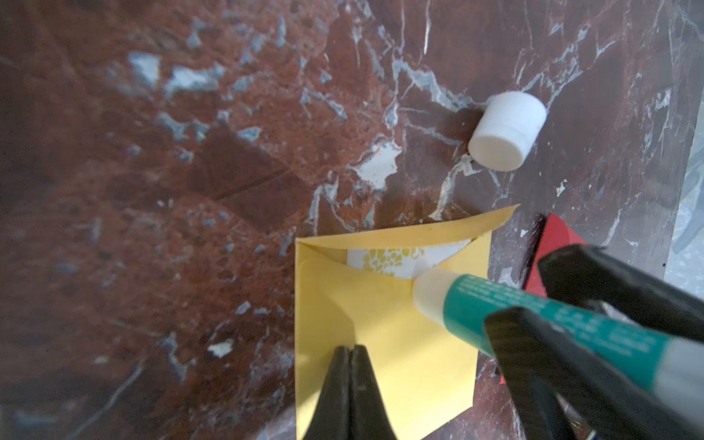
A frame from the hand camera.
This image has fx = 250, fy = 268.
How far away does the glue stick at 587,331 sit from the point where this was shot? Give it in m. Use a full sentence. From where the picture was taken, the glue stick at 587,331 is about 0.060m away.
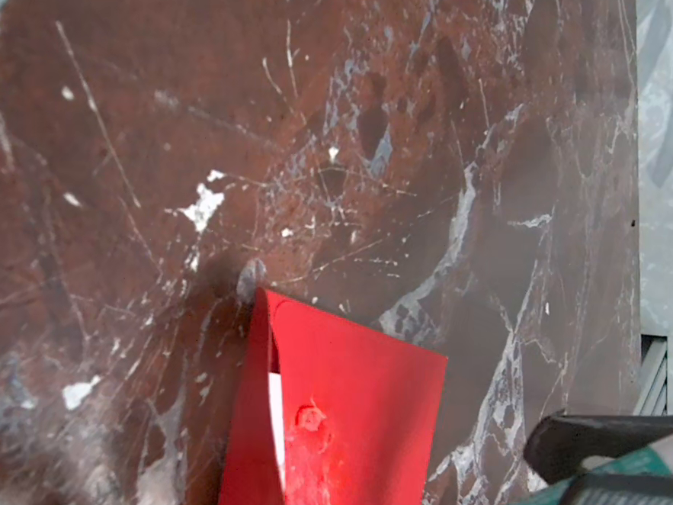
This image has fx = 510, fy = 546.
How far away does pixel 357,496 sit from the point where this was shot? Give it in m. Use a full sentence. From where the picture was taken, pixel 357,496 is about 0.164m away.
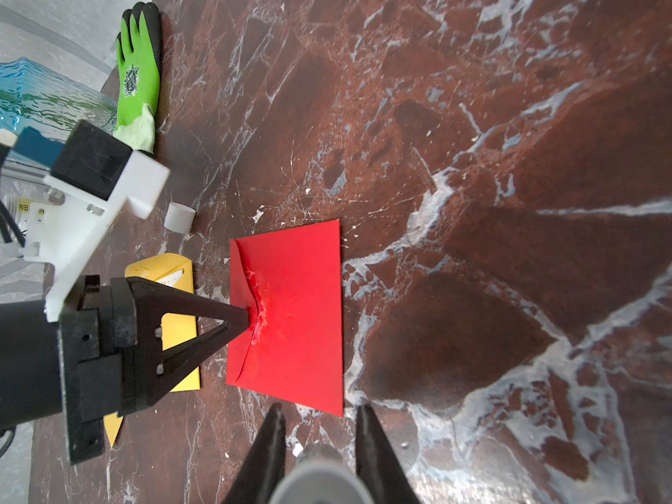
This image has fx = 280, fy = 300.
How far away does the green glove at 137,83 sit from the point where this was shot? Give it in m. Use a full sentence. From where the picture was taken, the green glove at 137,83 is about 0.365m away.
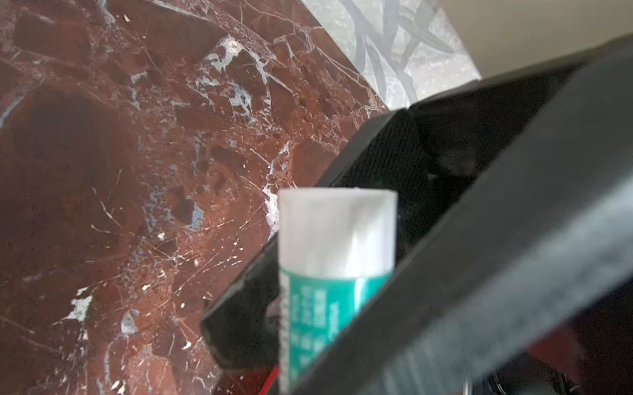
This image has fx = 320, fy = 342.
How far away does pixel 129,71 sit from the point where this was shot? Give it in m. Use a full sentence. From where the picture was taken, pixel 129,71 is about 0.234m away.
